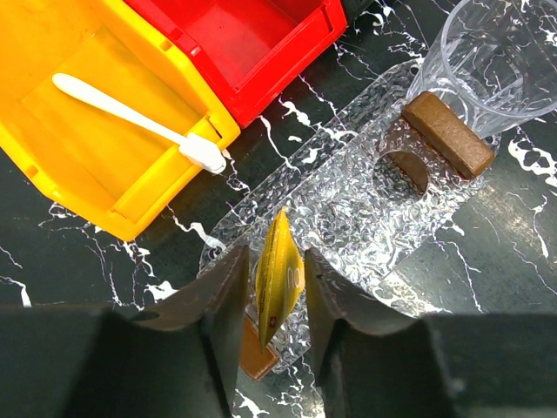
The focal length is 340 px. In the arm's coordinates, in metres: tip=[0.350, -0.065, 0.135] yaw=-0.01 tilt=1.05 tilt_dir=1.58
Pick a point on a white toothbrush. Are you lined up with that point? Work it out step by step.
White toothbrush: pixel (131, 117)
Where the gripper would land if it went straight down: (275, 256)
Error right in the image ~ -0.112 m
Error up in the image ~ 0.107 m
Image right, in the arm's axes = (cos(yaw), sin(yaw)) = (cos(-0.01), sin(-0.01)) = (1.000, -0.010)
Image up, in the arm's axes = (-sin(yaw), cos(yaw)) = (0.010, 1.000)
Move = error right * image right + error up * image up = -0.112 * (1.000, -0.010) + 0.107 * (0.010, 1.000) = (-0.111, 0.108) m
New position = tip + move = (0.350, -0.065) + (-0.111, 0.108) = (0.239, 0.043) m
Length of the move = sqrt((-0.111)**2 + 0.108**2) = 0.155 m
Lined up (within 0.02 m)? 0.155 >= 0.02, so no
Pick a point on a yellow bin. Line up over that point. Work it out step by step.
Yellow bin: pixel (79, 166)
Where the gripper would land if it went straight down: (275, 256)
Error right in the image ~ -0.165 m
Error up in the image ~ 0.077 m
Image right, in the arm's axes = (cos(yaw), sin(yaw)) = (cos(-0.01), sin(-0.01)) = (1.000, -0.010)
Image up, in the arm's axes = (-sin(yaw), cos(yaw)) = (0.010, 1.000)
Move = error right * image right + error up * image up = -0.165 * (1.000, -0.010) + 0.077 * (0.010, 1.000) = (-0.164, 0.079) m
New position = tip + move = (0.350, -0.065) + (-0.164, 0.079) = (0.186, 0.014) m
Length of the move = sqrt((-0.164)**2 + 0.079**2) = 0.182 m
Lined up before moving (within 0.02 m)? 0.182 >= 0.02, so no
